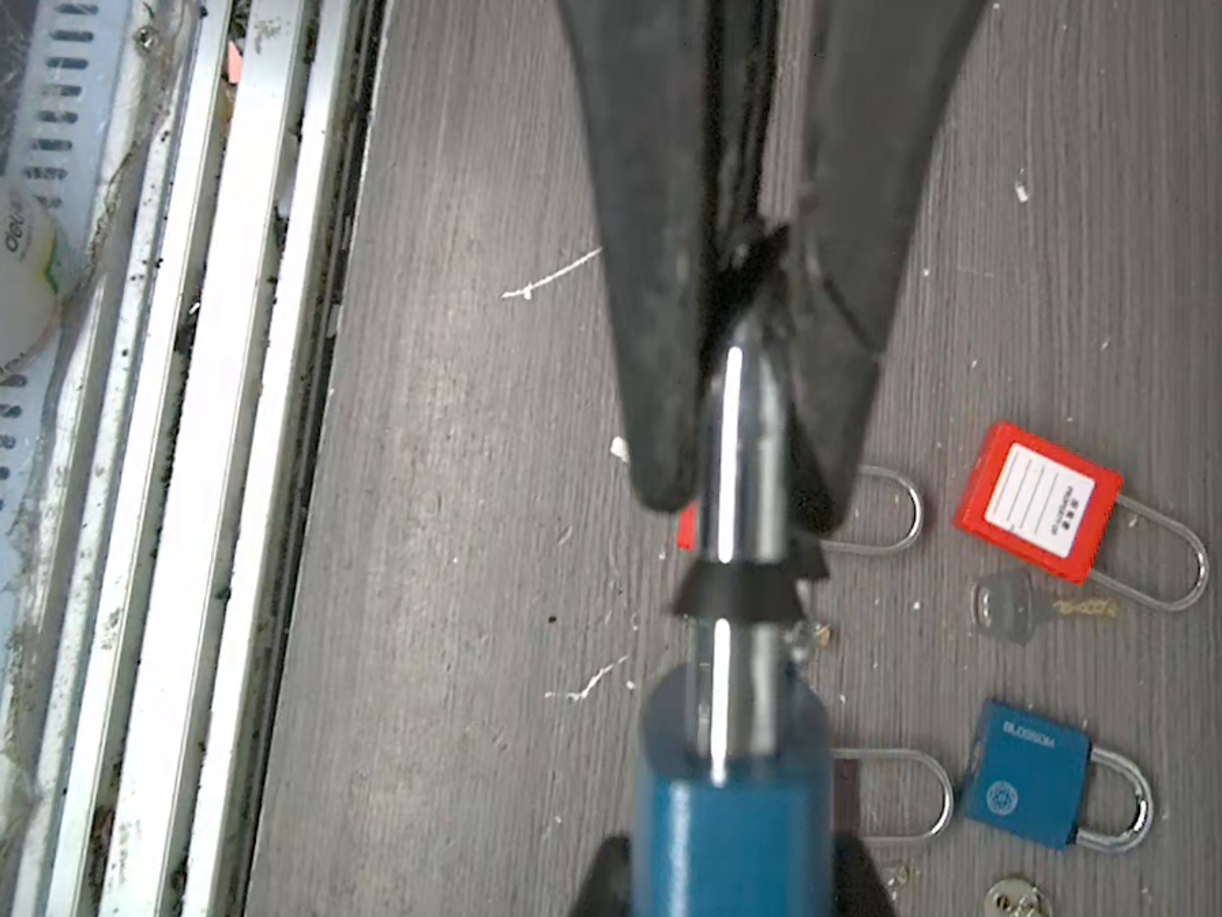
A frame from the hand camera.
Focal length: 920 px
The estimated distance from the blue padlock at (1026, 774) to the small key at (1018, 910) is 5 cm.
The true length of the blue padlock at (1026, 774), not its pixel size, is 7 cm.
